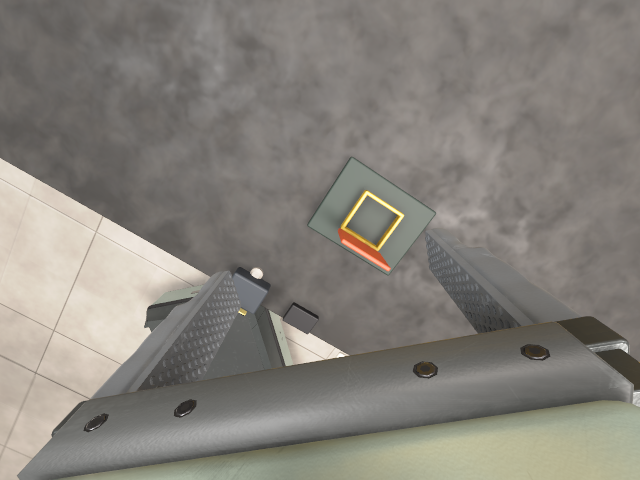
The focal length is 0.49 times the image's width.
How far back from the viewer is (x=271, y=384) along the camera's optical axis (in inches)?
2.74

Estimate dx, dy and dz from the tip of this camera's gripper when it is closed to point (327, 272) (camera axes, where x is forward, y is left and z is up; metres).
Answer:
(0.330, -0.007, -0.034)

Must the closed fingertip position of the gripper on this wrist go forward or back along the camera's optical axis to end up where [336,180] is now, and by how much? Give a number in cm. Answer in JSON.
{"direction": "forward", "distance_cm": 27.7}

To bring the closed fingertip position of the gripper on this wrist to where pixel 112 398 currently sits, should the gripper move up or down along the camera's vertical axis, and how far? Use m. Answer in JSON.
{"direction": "down", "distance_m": 0.021}

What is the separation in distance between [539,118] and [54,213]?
1.74 m

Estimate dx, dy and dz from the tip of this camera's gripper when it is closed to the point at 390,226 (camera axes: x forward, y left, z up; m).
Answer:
(0.287, -0.097, 0.037)

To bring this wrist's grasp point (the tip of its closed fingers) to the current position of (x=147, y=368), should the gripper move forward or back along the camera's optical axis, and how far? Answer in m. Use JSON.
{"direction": "back", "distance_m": 0.077}

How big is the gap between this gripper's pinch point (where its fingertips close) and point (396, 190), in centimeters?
30.9

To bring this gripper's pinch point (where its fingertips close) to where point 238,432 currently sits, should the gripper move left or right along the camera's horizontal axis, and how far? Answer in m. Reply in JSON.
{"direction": "left", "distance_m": 0.020}

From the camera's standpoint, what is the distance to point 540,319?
8.6cm

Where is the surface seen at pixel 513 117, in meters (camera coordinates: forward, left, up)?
(0.437, -0.261, 0.165)

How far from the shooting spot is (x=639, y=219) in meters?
0.47

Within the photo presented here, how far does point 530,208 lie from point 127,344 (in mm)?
1778

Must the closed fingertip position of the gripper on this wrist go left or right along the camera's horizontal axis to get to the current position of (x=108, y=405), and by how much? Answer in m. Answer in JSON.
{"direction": "left", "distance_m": 0.054}

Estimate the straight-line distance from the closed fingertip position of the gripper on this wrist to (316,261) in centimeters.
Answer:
32.5

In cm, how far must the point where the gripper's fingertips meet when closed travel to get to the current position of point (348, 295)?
35.1

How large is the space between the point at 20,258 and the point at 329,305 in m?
1.67

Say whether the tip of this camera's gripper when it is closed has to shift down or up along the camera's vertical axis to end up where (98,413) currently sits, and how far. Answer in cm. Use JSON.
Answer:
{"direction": "down", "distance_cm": 2.2}

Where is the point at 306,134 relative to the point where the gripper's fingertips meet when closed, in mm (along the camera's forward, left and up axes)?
(268, 24, 164)

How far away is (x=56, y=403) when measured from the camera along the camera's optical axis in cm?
172.9
